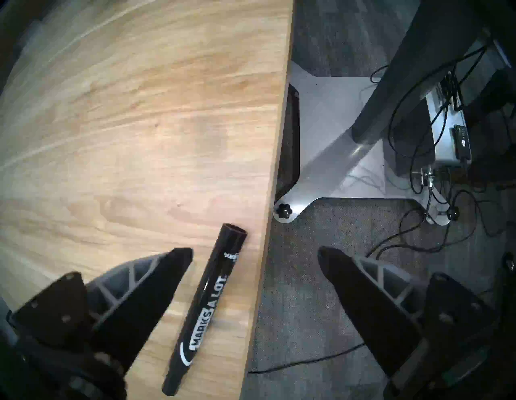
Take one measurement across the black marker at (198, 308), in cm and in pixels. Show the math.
True size ~ 1.8 cm
Edges: (190, 305), (213, 315)
Size in the image = sqrt((213 - 190)**2 + (315 - 305)**2) = 25 px
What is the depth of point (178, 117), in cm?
16.7
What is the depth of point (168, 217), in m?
0.159
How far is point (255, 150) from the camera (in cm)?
15.2
